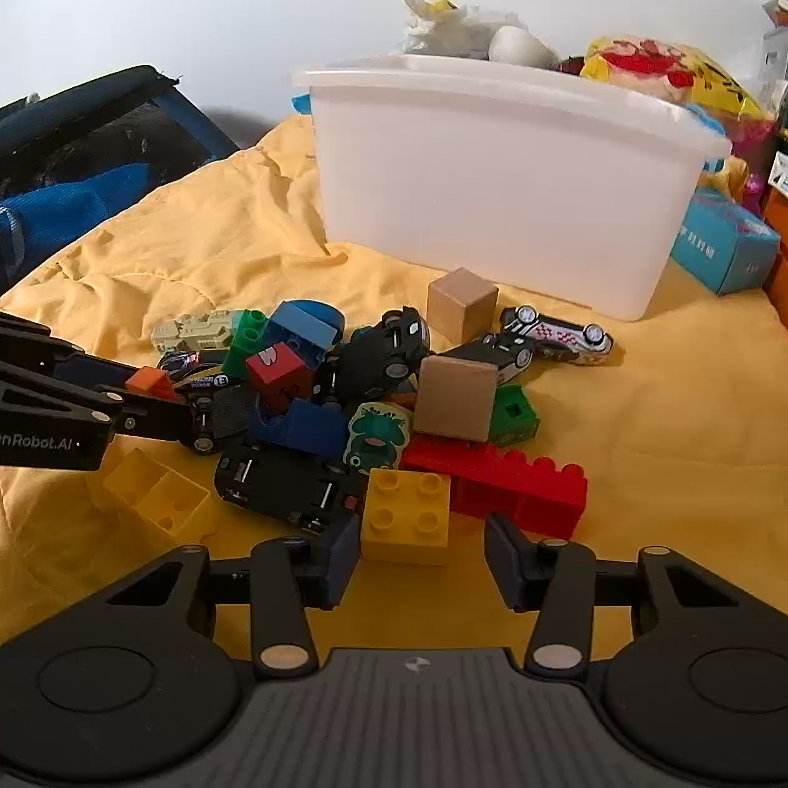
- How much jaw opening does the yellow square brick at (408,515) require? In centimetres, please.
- 3.1 centimetres
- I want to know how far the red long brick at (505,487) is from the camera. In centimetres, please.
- 17.2 centimetres
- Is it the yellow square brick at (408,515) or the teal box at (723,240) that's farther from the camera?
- the teal box
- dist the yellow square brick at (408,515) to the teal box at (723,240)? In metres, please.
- 0.351 metres
